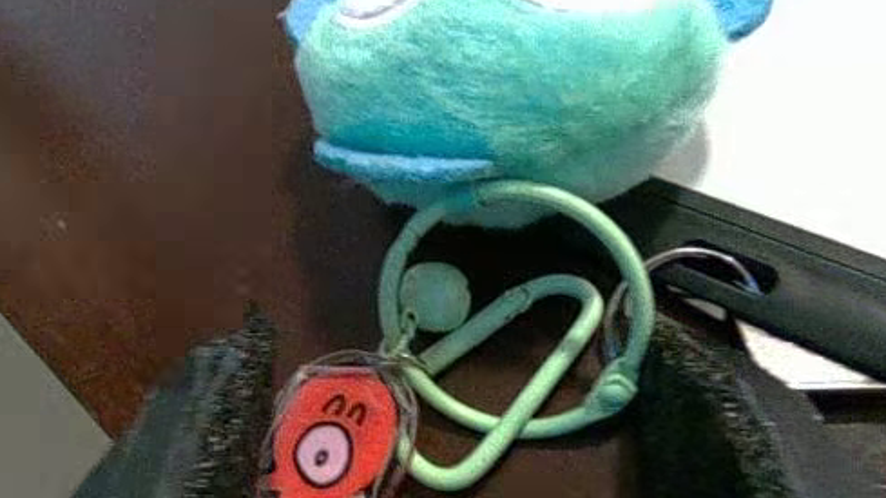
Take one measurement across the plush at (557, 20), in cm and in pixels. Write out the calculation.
Physical size ≈ 7.1 cm
Opposite edges: (285, 20), (761, 20)
Apparent size = 761 - 285 = 476 px
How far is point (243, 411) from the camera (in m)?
0.088
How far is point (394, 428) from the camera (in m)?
0.102
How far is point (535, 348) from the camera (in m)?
0.112
